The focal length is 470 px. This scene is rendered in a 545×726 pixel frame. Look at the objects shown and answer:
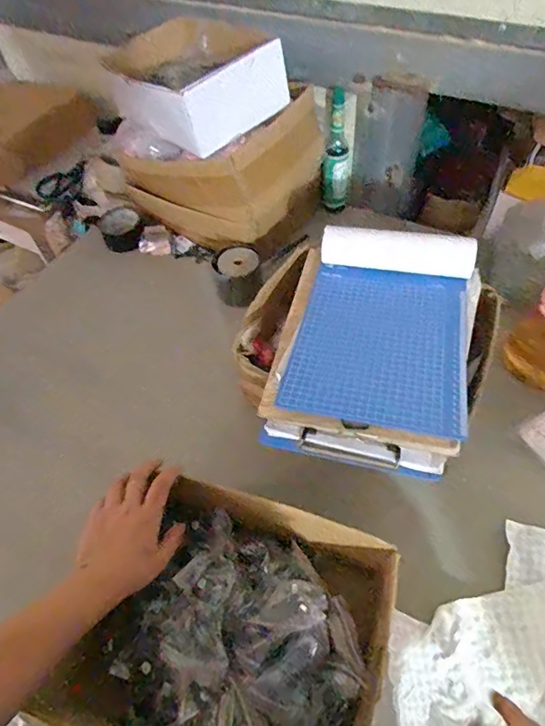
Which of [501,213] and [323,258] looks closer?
[323,258]

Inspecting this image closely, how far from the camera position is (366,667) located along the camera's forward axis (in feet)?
1.557

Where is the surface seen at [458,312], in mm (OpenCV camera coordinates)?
(255, -69, 648)

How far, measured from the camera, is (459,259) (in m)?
0.688

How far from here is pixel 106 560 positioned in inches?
19.01

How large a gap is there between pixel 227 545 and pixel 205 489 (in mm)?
72

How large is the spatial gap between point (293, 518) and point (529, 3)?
0.772 metres

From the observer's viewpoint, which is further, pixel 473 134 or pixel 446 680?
pixel 473 134

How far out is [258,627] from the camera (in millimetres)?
472

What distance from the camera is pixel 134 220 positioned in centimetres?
102.1

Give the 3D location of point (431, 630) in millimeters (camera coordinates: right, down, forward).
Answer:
(183, 307, 542)

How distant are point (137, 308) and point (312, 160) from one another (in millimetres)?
514

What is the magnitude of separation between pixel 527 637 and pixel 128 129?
1.134 m

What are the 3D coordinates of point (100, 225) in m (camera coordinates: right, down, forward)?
(-0.386, -0.309, 1.063)

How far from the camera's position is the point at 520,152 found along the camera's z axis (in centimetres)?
91.9

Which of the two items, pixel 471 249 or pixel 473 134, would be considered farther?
pixel 473 134

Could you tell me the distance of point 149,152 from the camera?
875 mm

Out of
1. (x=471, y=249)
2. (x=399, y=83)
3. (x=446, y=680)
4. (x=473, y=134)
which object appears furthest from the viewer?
(x=473, y=134)

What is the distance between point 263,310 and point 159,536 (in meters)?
0.373

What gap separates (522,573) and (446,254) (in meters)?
0.435

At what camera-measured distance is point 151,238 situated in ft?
3.338

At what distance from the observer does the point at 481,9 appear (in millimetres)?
696

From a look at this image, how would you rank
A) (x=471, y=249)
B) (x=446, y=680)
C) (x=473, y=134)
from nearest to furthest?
(x=446, y=680) → (x=471, y=249) → (x=473, y=134)
